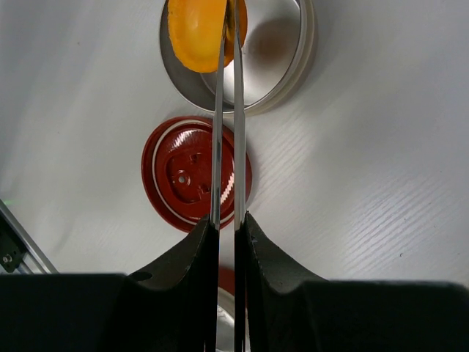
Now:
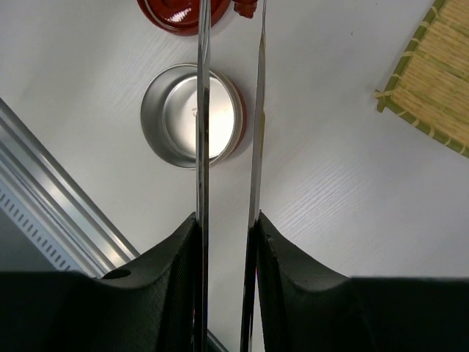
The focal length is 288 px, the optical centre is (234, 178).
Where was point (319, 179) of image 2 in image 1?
out of view
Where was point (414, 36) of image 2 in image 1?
out of view
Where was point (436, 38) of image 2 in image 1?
out of view
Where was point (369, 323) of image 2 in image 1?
on the gripper
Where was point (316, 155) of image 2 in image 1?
out of view
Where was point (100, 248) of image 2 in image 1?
out of view
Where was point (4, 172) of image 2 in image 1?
hidden
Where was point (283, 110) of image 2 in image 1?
hidden
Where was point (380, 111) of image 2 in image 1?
out of view
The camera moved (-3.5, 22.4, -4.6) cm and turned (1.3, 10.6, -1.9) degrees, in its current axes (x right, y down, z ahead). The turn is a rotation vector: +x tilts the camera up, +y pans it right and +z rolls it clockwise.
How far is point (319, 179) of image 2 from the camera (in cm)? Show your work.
Match in image 1: out of view, so can't triangulate
Depth by eye ≈ 33.6 cm
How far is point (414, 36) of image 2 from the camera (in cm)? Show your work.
Match in image 1: out of view, so can't triangulate
Depth by eye ≈ 27.7 cm
